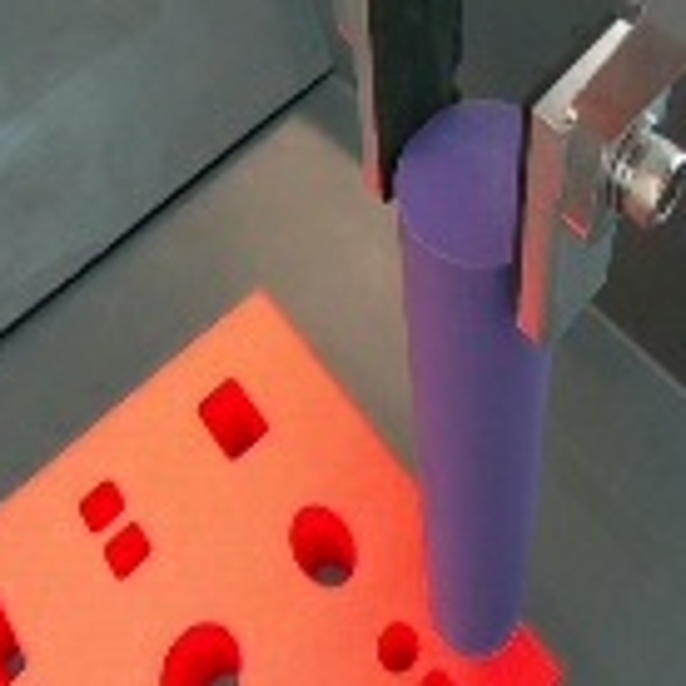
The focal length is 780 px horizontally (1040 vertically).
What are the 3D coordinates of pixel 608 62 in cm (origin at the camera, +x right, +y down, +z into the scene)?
(3.8, -3.0, 10.8)

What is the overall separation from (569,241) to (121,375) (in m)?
0.411

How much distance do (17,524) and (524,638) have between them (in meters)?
0.248

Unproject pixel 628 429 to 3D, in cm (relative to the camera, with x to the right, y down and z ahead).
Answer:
(16.8, 3.8, 43.8)

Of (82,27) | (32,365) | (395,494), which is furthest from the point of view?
(82,27)

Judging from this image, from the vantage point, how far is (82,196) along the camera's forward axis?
53.8cm

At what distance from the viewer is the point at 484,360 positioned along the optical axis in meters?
0.151

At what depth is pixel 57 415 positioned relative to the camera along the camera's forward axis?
486 mm

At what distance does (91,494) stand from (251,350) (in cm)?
9.7

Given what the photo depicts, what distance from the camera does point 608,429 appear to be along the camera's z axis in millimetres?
439

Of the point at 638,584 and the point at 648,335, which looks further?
the point at 648,335

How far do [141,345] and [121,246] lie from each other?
6.9 centimetres

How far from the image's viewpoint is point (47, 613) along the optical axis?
37.2 centimetres

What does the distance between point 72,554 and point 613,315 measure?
0.322 metres

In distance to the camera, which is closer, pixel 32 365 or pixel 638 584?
pixel 638 584

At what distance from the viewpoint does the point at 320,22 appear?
60.5cm

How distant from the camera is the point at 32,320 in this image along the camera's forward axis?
0.522 meters

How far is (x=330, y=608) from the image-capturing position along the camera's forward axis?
356mm

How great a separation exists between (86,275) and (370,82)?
0.433m

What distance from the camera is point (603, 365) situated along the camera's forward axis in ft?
1.512

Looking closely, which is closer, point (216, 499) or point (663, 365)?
point (216, 499)

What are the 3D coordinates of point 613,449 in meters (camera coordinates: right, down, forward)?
(0.157, 0.046, 0.433)

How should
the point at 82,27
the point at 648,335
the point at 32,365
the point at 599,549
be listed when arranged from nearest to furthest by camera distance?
the point at 599,549, the point at 648,335, the point at 32,365, the point at 82,27
